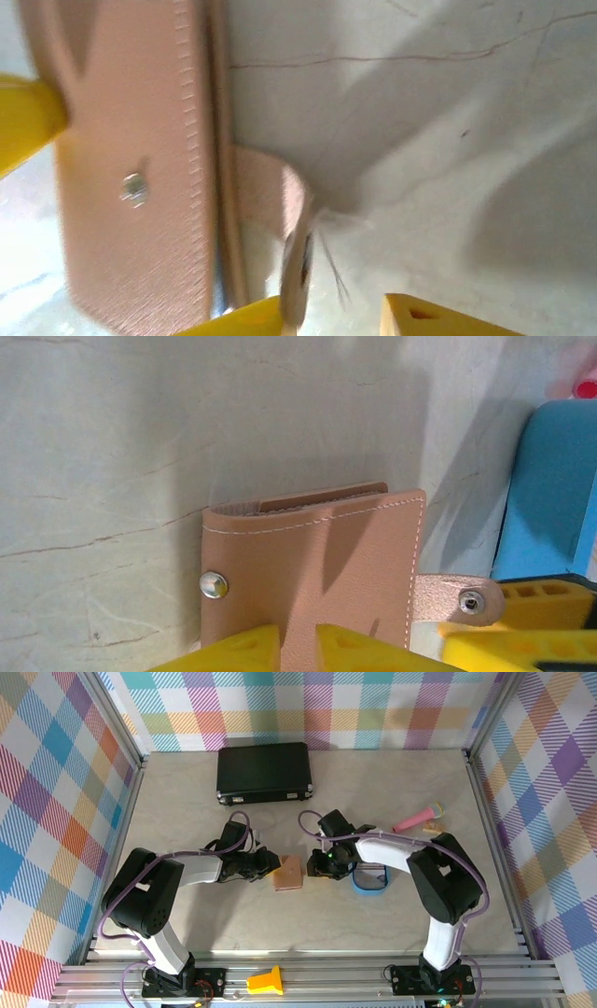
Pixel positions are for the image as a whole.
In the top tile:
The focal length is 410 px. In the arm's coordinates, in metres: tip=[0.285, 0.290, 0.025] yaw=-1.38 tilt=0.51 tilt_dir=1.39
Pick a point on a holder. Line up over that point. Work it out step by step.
Holder: at (131, 150)
Going straight down, the gripper lands at: (363, 286)
Gap right in the image ~ -0.061 m
Gap up in the image ~ 0.033 m
Image right, in the arm's axes = (cos(yaw), sin(yaw)) = (cos(-1.38), sin(-1.38)) = (0.190, -0.982)
Image up, in the arm's axes = (-sin(yaw), cos(yaw)) = (0.982, 0.190)
Move = gap right * image right + gap up * image up = -0.061 * (0.190, -0.982) + 0.033 * (0.982, 0.190) = (0.021, 0.066) m
Goal = tip + move = (0.285, 0.290) + (0.021, 0.066) = (0.306, 0.356) m
Length of the move = sqrt(0.021**2 + 0.066**2) = 0.069 m
Lined up already (within 0.02 m)? 0.069 >= 0.02, so no
